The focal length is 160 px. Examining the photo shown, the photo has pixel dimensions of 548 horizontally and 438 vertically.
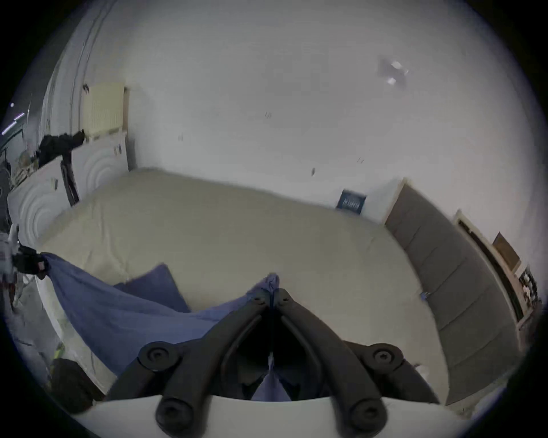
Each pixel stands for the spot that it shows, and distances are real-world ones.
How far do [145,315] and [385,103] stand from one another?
1.440m

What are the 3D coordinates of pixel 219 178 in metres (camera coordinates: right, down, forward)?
(-0.388, -0.291, 1.084)

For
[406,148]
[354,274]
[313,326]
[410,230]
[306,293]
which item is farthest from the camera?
[406,148]

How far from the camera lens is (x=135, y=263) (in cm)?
42.3

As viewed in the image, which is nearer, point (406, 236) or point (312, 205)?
point (406, 236)

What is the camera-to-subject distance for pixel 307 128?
84.7 centimetres

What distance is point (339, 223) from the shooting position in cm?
96.3

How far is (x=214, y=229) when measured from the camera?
27.39 inches

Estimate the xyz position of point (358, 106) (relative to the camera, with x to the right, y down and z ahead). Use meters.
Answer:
(0.497, -0.665, 0.717)

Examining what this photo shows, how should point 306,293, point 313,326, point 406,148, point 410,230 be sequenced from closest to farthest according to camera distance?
point 313,326 < point 306,293 < point 410,230 < point 406,148

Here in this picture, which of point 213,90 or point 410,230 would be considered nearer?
point 410,230

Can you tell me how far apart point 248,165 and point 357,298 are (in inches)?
37.09

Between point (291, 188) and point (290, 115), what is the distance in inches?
18.07

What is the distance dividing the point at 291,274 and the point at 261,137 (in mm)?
798

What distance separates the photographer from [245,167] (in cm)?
102.1

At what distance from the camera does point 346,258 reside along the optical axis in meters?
0.672

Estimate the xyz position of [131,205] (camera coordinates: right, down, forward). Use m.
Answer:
(-0.828, -0.083, 0.703)

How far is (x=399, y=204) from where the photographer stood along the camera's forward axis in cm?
82.4

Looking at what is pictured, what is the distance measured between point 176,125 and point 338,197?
127.6 centimetres

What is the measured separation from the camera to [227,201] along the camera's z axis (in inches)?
37.23

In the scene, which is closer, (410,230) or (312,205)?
(410,230)

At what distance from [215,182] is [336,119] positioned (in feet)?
2.993

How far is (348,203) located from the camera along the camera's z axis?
1024 millimetres
